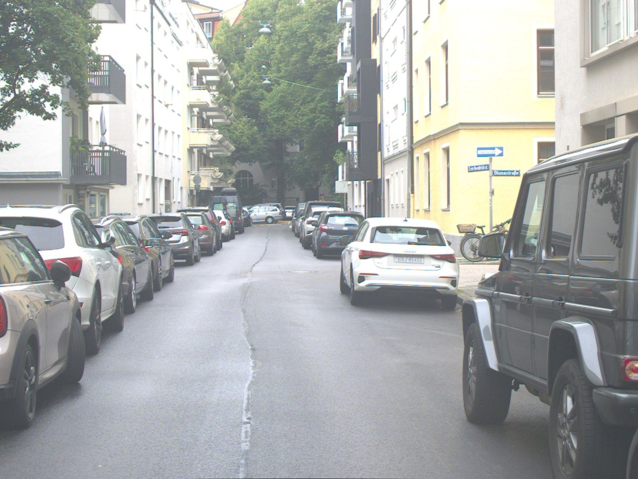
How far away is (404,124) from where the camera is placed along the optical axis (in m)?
60.9

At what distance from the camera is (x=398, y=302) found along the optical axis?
2327 centimetres

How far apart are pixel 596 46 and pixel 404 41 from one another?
37.8 meters

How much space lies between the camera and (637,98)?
836 inches

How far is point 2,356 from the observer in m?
9.16

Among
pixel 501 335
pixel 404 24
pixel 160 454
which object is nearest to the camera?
pixel 160 454

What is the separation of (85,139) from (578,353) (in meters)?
36.4

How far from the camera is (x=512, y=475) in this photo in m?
8.32

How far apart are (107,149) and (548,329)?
1689 inches

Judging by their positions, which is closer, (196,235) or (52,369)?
(52,369)

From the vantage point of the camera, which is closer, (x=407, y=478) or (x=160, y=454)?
(x=407, y=478)

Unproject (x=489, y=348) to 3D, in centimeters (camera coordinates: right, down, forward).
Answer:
(126, 80, 1011)

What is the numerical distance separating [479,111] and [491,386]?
30905 mm

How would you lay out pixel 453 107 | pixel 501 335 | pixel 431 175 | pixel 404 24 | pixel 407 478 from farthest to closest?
1. pixel 404 24
2. pixel 431 175
3. pixel 453 107
4. pixel 501 335
5. pixel 407 478

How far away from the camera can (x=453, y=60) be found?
44.4m

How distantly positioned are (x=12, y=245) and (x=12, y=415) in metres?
1.38

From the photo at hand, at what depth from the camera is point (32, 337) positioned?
941 cm

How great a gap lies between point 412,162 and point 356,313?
1517 inches

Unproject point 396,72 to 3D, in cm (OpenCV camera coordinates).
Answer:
(369, -797, 6556)

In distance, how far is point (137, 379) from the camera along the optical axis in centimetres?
1245

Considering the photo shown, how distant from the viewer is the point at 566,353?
7.76 m

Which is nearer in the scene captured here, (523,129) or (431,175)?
(523,129)

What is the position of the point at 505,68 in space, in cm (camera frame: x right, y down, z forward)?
(547, -499, 4025)
